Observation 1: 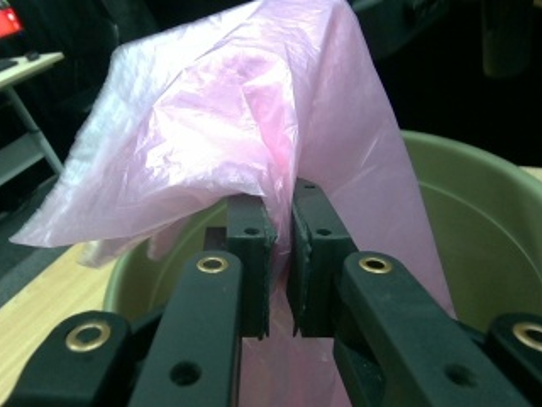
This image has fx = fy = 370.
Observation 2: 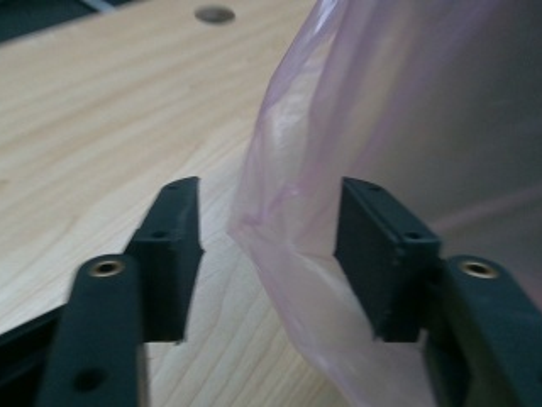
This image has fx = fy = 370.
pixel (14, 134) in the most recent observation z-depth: 0.275 m.
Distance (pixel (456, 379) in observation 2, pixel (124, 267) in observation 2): 0.067 m.
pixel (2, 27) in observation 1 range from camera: 1.694 m.
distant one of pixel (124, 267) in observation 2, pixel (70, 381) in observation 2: Pixel (124, 267) in observation 2.
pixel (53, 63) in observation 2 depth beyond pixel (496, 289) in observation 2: 0.269 m.
